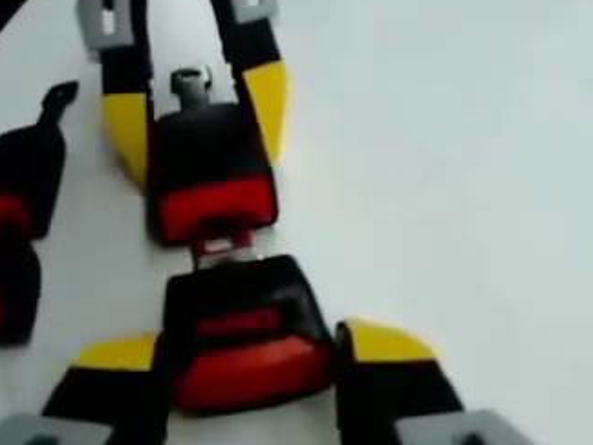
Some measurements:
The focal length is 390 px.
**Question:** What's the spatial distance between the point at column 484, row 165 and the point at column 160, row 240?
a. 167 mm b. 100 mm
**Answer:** a. 167 mm

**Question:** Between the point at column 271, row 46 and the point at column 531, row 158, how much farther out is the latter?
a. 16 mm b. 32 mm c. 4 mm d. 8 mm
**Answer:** b. 32 mm

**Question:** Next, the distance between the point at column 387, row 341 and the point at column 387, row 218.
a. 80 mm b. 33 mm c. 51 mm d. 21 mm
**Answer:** a. 80 mm

